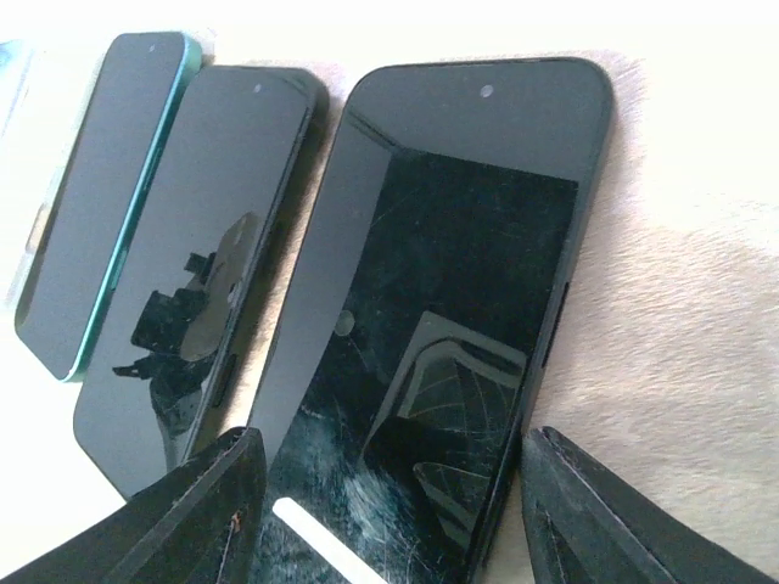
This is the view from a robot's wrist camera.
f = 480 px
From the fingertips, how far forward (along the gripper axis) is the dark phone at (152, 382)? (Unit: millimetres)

Approx. 52 mm.

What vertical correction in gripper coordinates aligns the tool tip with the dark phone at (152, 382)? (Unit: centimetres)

The gripper should go 2.3 cm down.

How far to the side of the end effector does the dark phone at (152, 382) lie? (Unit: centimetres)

It comes to 7.8 cm left.

